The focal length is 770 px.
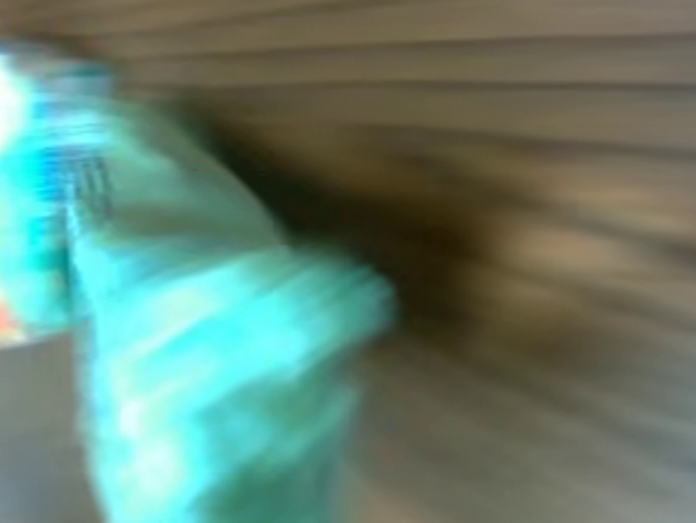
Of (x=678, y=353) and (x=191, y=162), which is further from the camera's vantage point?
(x=191, y=162)

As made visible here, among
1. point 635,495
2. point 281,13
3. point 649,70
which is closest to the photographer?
point 649,70

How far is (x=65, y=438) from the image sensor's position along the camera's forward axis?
32.4cm

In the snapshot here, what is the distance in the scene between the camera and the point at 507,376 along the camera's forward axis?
0.439ft

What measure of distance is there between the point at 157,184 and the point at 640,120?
8.8 centimetres

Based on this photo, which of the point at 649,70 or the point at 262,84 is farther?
the point at 262,84

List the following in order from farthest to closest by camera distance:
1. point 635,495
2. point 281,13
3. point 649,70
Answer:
1. point 281,13
2. point 635,495
3. point 649,70

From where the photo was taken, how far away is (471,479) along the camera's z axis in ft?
0.486

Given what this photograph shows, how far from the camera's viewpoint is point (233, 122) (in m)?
0.164

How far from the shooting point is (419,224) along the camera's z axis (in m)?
0.137

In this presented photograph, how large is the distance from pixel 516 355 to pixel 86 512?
27.1cm

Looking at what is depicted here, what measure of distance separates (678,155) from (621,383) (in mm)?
36

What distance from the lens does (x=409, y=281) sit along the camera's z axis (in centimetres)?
14.3

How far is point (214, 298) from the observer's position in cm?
12.9

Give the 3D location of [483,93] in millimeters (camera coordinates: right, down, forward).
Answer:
(20, -25, 119)

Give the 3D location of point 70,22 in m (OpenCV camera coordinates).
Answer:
(-0.074, -0.064, 0.201)

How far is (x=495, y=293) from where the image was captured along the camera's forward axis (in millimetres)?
130

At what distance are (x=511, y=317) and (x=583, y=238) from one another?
0.065ft

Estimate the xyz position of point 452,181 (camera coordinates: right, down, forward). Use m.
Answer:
(0.017, -0.013, 0.129)

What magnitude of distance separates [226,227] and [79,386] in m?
0.175

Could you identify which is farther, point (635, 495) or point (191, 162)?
point (191, 162)

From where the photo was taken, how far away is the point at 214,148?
172 millimetres

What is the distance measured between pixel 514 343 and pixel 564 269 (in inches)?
0.69
